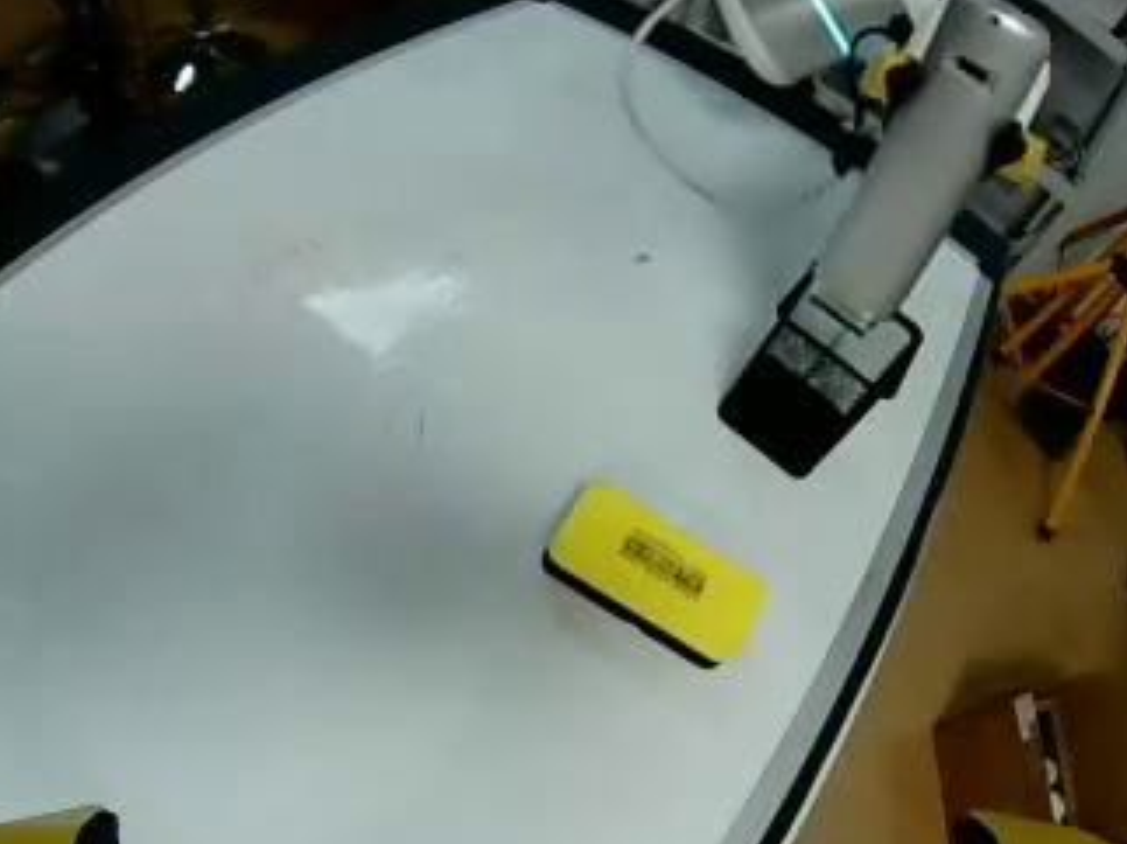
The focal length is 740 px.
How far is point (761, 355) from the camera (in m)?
0.429
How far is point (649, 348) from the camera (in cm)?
46.6
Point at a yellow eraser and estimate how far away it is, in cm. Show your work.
Pixel: (614, 551)
Edges: (567, 520), (748, 634)
Apparent span = √((748 − 567)² + (634 − 520)²) = 214 px
Real span ≈ 10.8 cm
Distance = focal length × real span / apparent span = 740 × 10.8 / 214 = 37.3 cm
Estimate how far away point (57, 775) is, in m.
0.279
